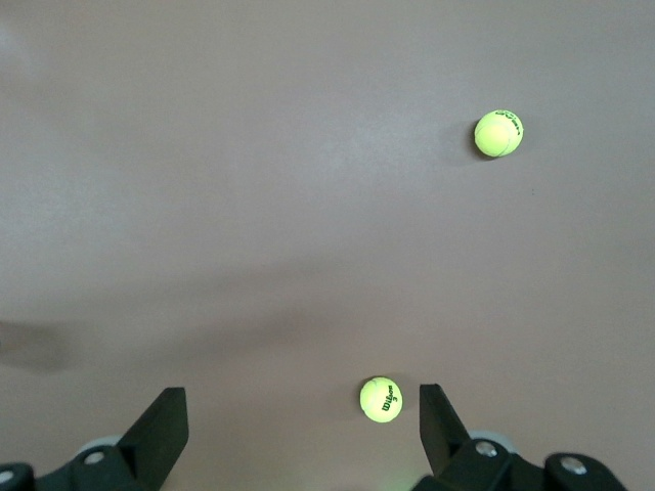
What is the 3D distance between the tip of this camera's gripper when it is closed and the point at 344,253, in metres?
0.48

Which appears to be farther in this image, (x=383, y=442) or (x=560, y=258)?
(x=383, y=442)

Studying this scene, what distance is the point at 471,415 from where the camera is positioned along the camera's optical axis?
2.250 ft

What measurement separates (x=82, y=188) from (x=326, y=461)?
0.62m

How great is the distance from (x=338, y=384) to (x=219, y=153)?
1.407ft

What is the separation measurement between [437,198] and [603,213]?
0.891 feet

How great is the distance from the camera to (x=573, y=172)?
62.6 cm

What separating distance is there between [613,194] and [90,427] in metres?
0.96

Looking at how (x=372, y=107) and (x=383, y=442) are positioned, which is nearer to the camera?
(x=372, y=107)

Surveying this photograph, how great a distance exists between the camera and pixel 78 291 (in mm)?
653

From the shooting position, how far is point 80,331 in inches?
26.10

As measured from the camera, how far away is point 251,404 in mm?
683

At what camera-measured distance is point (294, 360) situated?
671mm

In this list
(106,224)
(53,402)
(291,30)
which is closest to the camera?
(291,30)

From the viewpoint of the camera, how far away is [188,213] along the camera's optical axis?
63.6 cm

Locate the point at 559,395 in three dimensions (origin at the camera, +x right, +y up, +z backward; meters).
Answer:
(0.397, -0.257, -0.680)

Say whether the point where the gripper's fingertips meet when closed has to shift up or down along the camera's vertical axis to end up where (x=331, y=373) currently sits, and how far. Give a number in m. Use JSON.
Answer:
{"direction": "down", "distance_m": 0.156}

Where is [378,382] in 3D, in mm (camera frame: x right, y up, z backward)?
(79, -222, -649)

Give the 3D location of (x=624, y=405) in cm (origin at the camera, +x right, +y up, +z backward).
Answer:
(51.2, -27.6, -68.2)

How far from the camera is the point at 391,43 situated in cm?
59.9

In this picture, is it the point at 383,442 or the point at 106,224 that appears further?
the point at 383,442

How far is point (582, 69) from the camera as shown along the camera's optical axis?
604mm

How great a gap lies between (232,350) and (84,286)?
26.7cm

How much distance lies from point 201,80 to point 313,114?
0.592 ft

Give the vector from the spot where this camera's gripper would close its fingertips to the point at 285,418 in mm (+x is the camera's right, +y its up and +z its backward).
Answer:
(-67, -240, -523)

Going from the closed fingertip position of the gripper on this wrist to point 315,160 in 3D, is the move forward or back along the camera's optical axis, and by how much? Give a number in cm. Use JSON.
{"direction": "forward", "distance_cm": 46.0}

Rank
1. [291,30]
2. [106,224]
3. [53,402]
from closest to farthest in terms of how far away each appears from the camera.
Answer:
[291,30] < [106,224] < [53,402]
